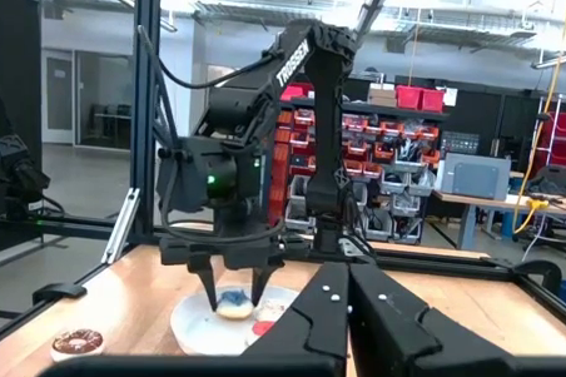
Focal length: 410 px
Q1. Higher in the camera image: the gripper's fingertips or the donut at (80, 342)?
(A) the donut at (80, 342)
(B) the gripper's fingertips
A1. (B)

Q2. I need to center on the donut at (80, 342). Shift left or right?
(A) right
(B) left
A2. (B)

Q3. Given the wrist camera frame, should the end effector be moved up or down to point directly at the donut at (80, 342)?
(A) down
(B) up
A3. (A)

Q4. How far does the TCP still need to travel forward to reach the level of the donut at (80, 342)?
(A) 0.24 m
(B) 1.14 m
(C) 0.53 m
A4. (A)

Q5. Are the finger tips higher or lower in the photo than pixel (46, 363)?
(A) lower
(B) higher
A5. (B)

